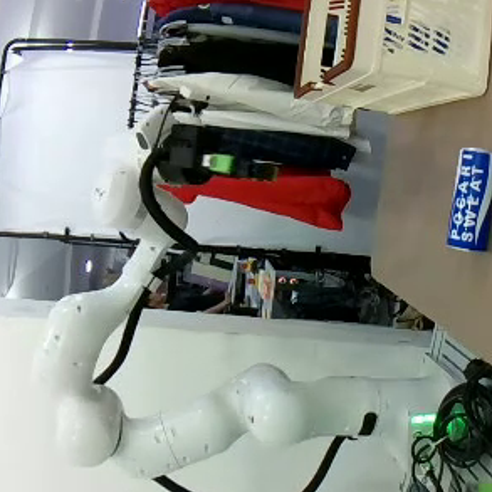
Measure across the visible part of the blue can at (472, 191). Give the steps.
Real size: about 12.8 cm
Edge pixels: (466, 248), (478, 150)
Apparent size = sqrt((478 - 466)^2 + (248 - 150)^2) = 99 px
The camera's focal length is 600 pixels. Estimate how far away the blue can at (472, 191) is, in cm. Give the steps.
Distance = focal length * real size / apparent size = 600 * 12.8 / 99 = 77.6 cm
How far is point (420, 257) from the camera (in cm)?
98.6
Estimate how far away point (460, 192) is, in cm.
75.7
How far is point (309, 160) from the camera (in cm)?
216.2
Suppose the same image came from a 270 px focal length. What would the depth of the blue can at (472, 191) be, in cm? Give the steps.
Distance = focal length * real size / apparent size = 270 * 12.8 / 99 = 34.9 cm
